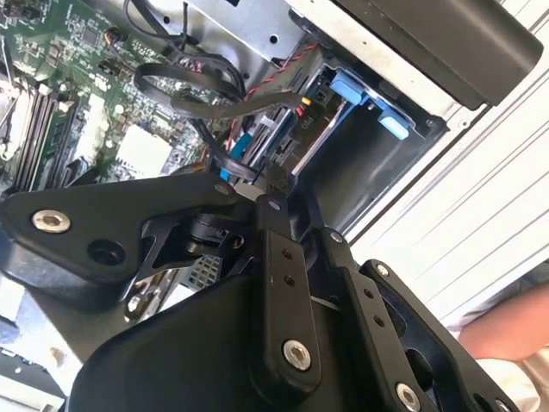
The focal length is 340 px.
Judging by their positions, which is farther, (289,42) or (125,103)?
(125,103)

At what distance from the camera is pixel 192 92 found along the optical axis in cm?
30.9

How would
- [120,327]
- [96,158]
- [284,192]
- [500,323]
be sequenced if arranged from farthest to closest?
[500,323] → [96,158] → [284,192] → [120,327]

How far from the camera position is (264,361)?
0.061 metres

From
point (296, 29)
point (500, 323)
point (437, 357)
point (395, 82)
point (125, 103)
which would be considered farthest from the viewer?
point (500, 323)

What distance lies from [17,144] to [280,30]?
30.8 centimetres

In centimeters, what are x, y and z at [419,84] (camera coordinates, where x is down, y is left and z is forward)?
(-5.5, -6.6, 15.4)

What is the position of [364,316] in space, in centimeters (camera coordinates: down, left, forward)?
(2.7, -2.2, 8.2)

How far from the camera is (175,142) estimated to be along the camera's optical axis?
0.336m

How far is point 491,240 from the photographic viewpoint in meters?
0.394

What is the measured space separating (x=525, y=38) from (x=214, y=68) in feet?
0.758

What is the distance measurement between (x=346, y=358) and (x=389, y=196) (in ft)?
0.412

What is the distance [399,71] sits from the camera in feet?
0.498

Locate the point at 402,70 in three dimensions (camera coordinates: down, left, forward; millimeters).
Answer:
(-61, -57, 151)

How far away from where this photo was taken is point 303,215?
135 mm

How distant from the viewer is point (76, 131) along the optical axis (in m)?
0.339

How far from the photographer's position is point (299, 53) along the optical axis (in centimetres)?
21.6

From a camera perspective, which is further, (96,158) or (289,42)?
(96,158)

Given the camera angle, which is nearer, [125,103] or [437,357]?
[437,357]

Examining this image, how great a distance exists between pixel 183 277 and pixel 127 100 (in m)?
0.184

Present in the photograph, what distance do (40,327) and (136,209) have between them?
0.103ft

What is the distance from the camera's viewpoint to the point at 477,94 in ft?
0.504
